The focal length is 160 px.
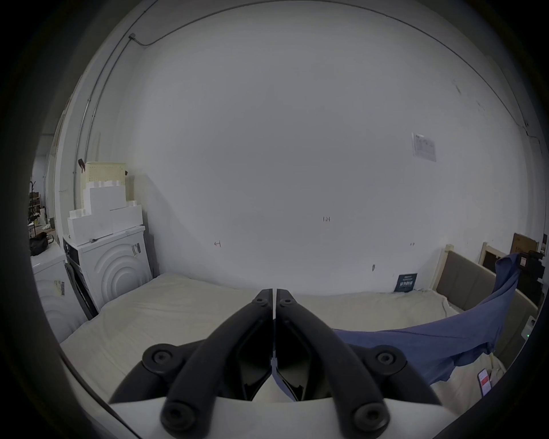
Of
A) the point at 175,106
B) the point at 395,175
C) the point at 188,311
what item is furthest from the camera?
the point at 175,106

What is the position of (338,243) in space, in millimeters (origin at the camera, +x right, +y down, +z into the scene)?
(354, 134, 858)

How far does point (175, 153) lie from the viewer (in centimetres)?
92.3

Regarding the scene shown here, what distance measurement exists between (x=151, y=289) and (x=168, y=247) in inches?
15.36

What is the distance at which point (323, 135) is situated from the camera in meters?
0.771

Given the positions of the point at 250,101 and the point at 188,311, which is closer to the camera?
the point at 188,311

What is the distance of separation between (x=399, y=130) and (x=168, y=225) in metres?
1.661

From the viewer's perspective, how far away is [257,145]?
2.742 ft

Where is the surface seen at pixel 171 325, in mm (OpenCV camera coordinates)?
(-470, 479, 534)

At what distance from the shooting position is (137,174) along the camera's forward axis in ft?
3.336

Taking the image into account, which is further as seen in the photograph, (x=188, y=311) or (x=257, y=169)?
(x=257, y=169)

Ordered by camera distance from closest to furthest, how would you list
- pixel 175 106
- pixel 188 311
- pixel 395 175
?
pixel 188 311
pixel 395 175
pixel 175 106

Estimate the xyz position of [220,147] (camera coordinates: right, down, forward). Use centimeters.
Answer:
(-32.6, -43.4, 87.0)

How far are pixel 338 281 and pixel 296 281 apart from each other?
26.1cm

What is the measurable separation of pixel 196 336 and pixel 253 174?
850 millimetres

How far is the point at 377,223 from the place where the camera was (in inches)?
31.58

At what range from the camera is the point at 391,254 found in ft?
2.670

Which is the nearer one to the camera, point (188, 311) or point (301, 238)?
point (188, 311)

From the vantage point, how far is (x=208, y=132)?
0.865 meters

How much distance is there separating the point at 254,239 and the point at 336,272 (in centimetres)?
52.9

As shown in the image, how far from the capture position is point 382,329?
0.528m

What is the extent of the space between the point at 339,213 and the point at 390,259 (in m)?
0.463

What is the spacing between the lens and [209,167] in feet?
2.957
